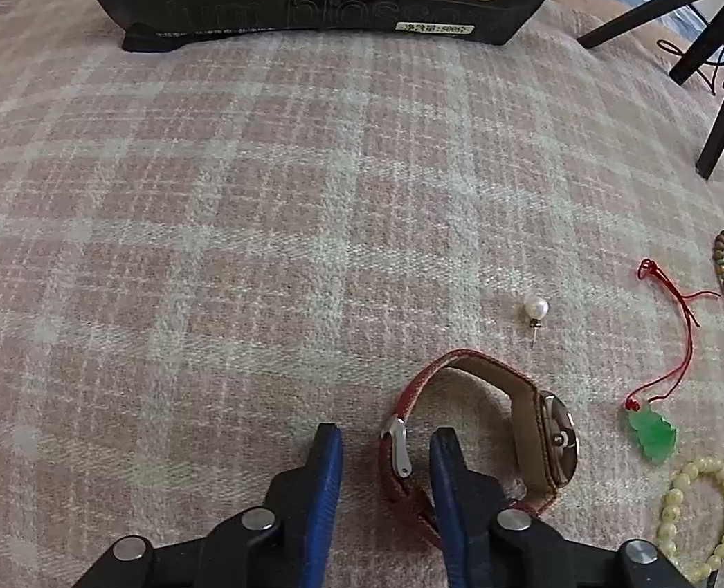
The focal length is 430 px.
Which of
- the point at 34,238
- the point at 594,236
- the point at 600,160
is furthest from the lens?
the point at 600,160

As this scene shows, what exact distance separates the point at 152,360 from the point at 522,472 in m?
0.123

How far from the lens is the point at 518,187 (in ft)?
0.565

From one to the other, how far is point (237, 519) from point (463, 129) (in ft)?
0.577

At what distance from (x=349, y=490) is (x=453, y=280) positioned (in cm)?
7.9

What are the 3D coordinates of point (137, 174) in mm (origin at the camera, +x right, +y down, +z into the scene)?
(-88, -48, 147)

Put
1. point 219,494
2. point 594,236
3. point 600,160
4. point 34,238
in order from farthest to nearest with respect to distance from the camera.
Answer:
point 600,160 > point 594,236 > point 34,238 > point 219,494

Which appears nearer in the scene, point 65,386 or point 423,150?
point 65,386

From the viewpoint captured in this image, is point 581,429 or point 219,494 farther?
point 581,429

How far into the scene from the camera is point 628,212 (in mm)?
180

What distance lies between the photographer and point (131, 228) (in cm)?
13.8

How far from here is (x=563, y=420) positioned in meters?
0.114

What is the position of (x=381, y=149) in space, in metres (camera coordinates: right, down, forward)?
(0.007, -0.059, 0.168)

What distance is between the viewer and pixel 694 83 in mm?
283

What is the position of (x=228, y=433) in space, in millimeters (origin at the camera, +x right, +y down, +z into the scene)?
(-40, 41, 118)

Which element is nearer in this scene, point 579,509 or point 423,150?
point 579,509

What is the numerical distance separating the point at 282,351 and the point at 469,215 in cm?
8.8

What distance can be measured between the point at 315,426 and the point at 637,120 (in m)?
0.265

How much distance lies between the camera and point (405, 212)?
0.157 metres

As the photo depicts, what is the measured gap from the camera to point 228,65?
0.179 metres

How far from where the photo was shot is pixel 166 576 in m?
0.061

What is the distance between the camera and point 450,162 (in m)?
0.171

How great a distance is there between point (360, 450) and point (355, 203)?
8.7 cm
